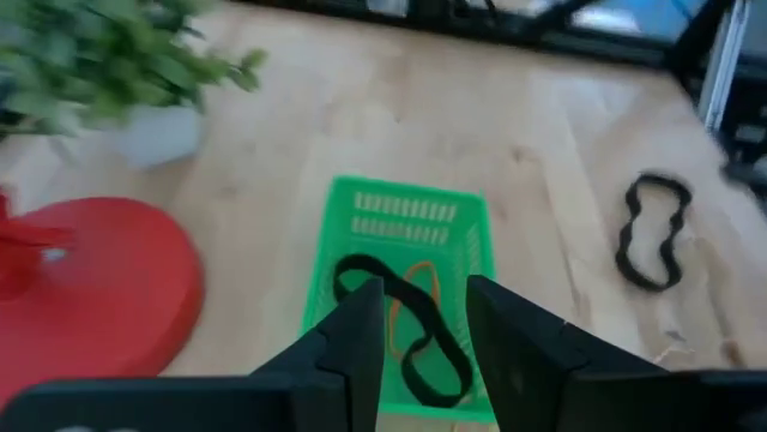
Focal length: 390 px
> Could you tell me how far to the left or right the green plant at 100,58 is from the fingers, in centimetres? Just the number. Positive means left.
17.9
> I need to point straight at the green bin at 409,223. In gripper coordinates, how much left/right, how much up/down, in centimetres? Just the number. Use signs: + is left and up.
(-0.7, -5.0)
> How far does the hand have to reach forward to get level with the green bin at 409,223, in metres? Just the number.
0.185
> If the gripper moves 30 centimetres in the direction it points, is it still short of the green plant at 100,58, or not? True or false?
False.
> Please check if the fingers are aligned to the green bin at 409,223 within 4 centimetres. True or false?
False.
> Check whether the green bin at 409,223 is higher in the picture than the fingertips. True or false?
True.
